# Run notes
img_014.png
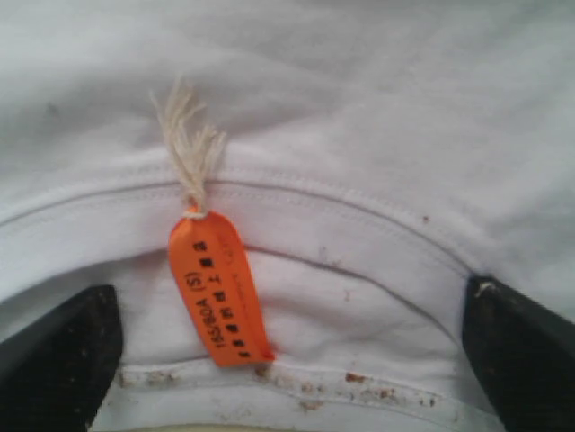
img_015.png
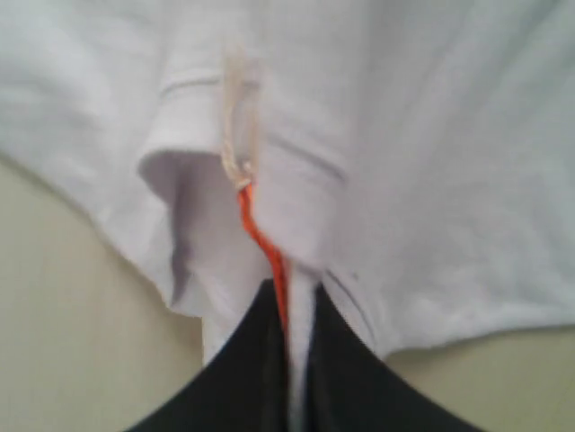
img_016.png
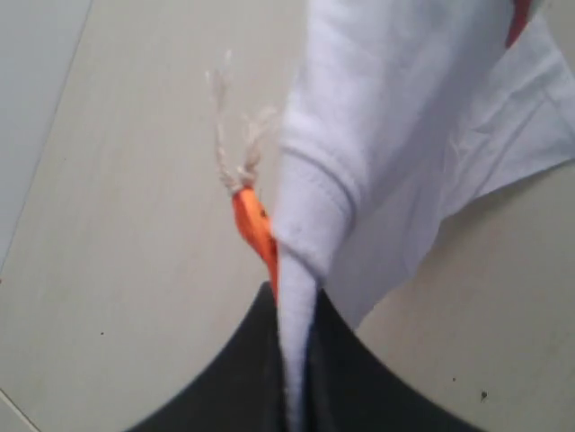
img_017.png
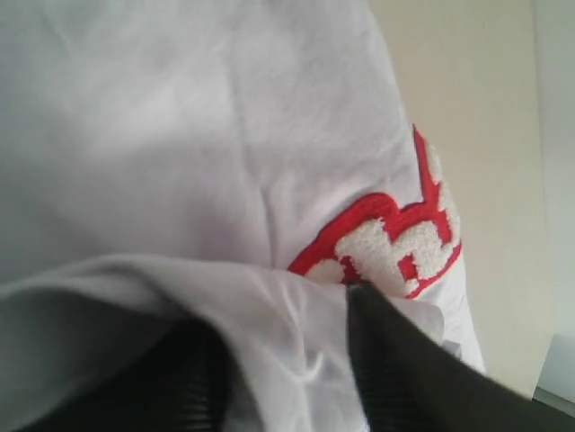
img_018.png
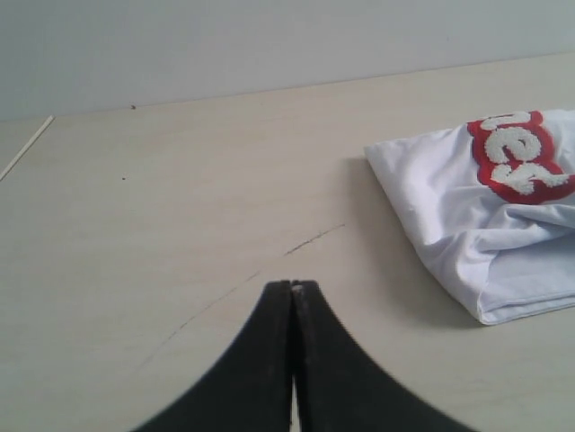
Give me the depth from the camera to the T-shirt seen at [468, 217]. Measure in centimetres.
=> 35.6
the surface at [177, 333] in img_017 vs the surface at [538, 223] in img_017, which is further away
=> surface at [538, 223] in img_017
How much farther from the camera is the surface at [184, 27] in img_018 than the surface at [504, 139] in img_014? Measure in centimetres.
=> 49.7
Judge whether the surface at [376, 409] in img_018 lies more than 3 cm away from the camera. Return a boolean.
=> True
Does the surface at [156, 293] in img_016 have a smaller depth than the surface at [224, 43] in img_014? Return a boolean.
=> False
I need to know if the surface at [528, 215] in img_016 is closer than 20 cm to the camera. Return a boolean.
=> False
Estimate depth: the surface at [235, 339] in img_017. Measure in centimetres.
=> 10.5
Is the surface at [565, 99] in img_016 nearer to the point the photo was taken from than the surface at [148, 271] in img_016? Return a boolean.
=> True
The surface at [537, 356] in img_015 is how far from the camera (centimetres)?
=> 18.2
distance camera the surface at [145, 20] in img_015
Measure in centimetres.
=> 17.1
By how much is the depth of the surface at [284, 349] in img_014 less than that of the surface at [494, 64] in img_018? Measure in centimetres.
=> 51.9
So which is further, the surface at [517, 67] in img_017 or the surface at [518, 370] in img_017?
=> surface at [518, 370] in img_017
